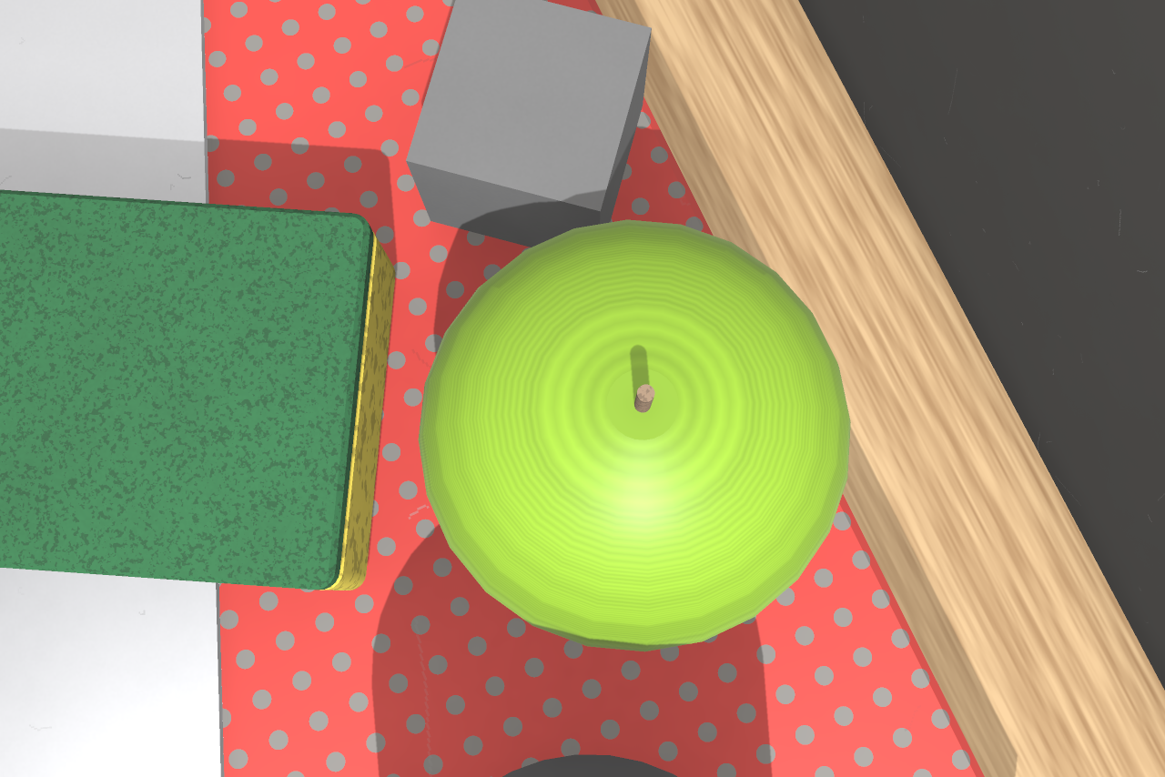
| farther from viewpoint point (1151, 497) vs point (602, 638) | point (1151, 497) |
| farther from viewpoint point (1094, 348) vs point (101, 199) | point (1094, 348) |
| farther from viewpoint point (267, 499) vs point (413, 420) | point (413, 420) |
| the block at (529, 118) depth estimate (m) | 0.224 |
